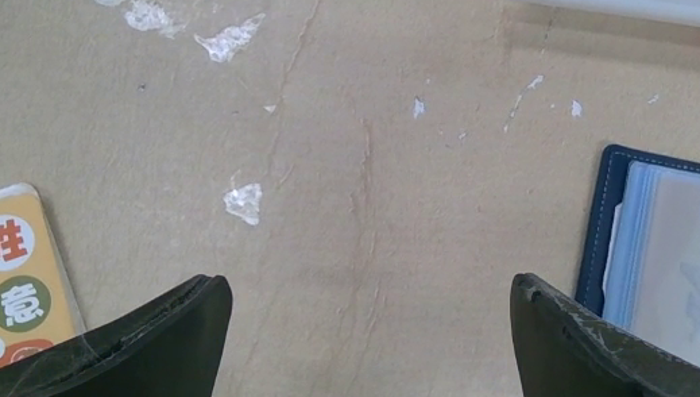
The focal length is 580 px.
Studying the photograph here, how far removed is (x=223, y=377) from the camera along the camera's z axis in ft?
0.811

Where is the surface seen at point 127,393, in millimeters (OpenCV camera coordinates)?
(-35, 31, 95)

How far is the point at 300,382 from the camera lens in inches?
9.72

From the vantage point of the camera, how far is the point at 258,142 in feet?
0.826

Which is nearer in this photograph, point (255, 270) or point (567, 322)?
point (567, 322)

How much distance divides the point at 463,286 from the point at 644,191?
0.089 m

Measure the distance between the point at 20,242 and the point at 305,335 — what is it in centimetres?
12.0

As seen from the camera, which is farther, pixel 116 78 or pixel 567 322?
pixel 116 78

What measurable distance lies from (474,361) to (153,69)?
18.6 cm

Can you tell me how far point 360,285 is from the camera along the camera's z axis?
0.249m

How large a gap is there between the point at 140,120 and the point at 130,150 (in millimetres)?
13

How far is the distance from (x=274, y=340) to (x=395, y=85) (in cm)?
12.1

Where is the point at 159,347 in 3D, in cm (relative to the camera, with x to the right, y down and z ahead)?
(-3.4, 2.7, 10.7)

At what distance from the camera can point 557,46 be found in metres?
0.253

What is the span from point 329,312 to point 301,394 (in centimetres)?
3.6

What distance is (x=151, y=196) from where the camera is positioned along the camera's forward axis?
251 millimetres

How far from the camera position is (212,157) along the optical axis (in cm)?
25.1

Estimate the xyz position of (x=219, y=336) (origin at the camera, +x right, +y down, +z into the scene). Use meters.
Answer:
(-0.031, 0.033, 0.144)

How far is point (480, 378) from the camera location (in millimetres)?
247

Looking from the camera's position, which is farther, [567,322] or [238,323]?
[238,323]

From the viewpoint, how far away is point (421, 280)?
0.249 m
